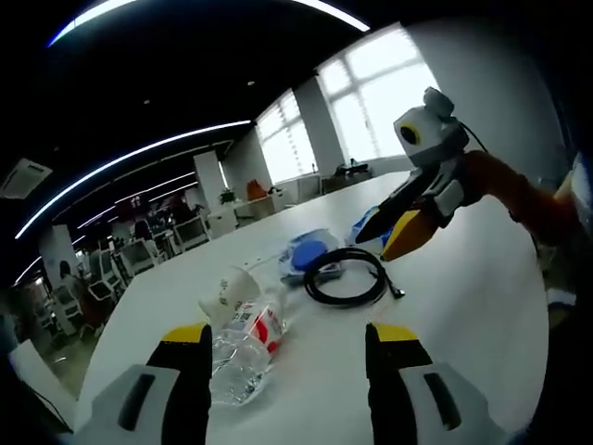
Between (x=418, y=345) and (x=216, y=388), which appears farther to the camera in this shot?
(x=216, y=388)

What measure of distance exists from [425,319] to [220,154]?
613.0 centimetres

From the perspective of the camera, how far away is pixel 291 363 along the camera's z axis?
18.0 centimetres

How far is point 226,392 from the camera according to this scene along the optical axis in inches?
4.99

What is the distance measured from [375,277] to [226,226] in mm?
3092

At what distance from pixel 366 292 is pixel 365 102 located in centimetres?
267.3

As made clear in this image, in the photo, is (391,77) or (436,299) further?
(391,77)

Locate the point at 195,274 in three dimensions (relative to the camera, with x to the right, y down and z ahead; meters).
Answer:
(-0.308, 0.131, 0.551)

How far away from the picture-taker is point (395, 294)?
23.0 centimetres

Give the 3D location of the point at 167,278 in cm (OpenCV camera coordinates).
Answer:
(-46.5, 16.8, 60.1)

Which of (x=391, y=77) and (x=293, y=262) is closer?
(x=293, y=262)

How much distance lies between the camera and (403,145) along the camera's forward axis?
18.9cm

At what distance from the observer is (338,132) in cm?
258.7

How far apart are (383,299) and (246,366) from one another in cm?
18.7

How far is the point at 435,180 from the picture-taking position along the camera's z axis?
0.490ft

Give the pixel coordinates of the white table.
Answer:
(463, 316)

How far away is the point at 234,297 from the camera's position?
27.7 cm

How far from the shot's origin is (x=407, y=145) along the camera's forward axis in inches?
7.14
